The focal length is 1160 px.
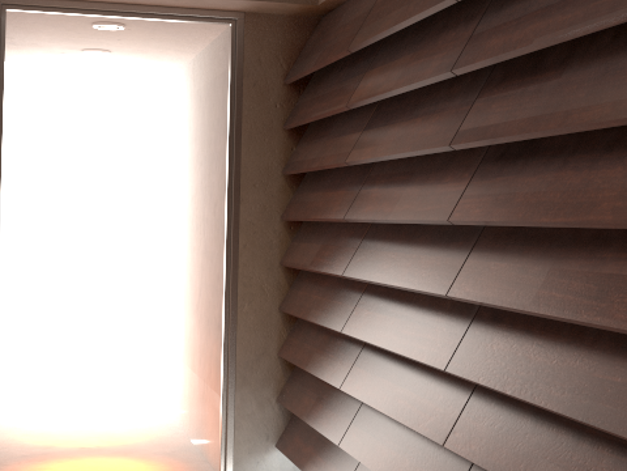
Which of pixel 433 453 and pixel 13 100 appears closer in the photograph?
pixel 433 453

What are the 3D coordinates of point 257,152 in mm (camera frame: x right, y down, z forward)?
(-231, -346, 4818)

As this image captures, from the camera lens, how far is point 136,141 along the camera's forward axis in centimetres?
473

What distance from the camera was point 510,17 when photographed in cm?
272

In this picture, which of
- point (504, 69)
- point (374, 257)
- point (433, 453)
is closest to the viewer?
point (504, 69)

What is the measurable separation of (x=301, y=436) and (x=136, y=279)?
919mm

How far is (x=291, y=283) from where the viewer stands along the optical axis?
16.0ft

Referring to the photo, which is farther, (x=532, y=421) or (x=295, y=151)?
(x=295, y=151)

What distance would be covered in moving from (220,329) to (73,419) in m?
0.69

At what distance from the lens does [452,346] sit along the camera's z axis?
2981 millimetres

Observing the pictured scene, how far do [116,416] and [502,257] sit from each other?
7.98ft

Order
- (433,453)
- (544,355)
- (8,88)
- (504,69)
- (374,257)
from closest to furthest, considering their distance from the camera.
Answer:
(544,355), (504,69), (433,453), (374,257), (8,88)

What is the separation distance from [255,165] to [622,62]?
2.72 m

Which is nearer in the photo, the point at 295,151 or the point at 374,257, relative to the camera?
the point at 374,257

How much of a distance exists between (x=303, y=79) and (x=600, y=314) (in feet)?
9.38

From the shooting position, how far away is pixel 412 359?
3201mm

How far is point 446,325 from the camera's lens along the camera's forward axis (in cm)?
310

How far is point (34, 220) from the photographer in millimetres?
4634

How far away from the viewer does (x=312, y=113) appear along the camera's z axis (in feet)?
14.3

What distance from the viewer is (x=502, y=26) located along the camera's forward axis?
8.99 ft

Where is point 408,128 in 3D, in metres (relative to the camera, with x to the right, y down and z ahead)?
(0.28, -0.31, 3.39)

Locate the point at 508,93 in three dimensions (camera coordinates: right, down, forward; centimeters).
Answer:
(46, -34, 274)

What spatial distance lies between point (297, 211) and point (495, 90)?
6.11 feet
